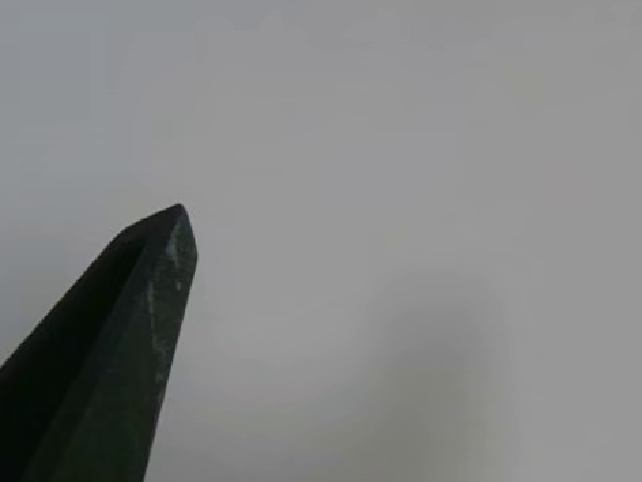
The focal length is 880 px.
Does the spot at (210, 166) appear closer to the camera than the spot at (563, 282) in this picture? Return a boolean.
False

In this photo, does the spot at (269, 402) lie less than 20 in from the point the shot was taken from? Return a boolean.
True

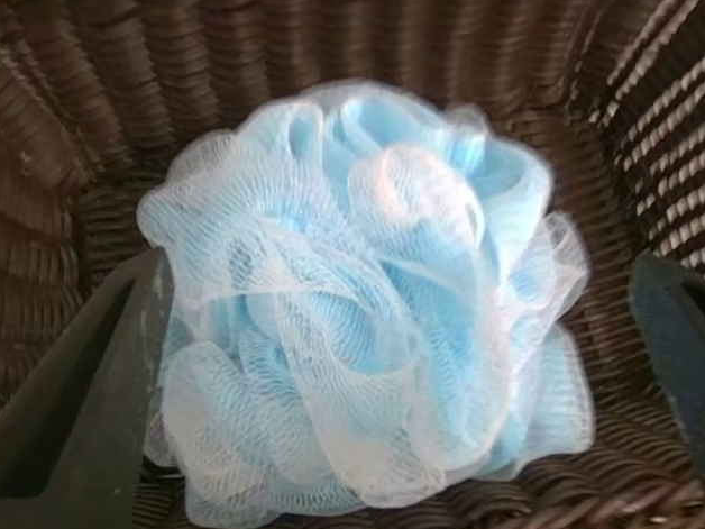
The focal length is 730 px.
Does the spot at (109, 7) appear closer to the camera than the spot at (592, 147) in this picture? Return a boolean.
True

In this photo, does the spot at (295, 485) lie less than 4 in from the point the shot was taken from? Return a boolean.
False

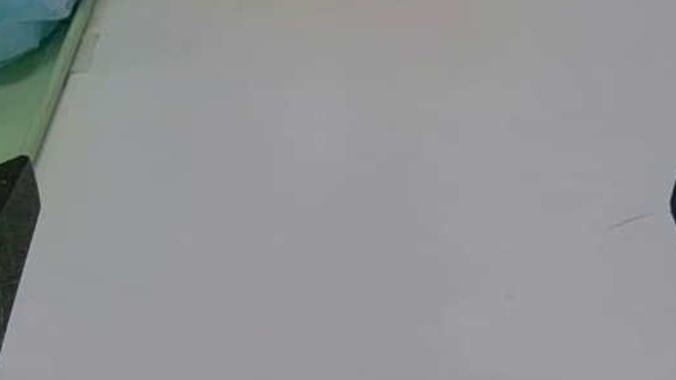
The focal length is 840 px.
In this photo, does the spot at (541, 144) lie less than 30 in from the point the shot was taken from? Return a boolean.
True

